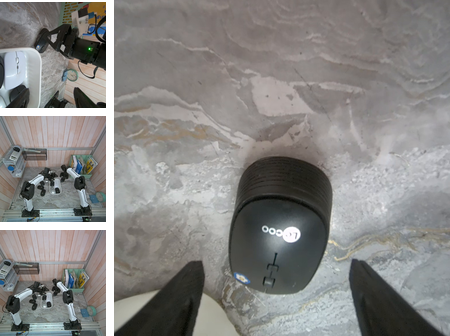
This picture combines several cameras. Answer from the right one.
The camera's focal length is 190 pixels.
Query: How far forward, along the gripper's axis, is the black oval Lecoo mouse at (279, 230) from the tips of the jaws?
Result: 1.4 cm
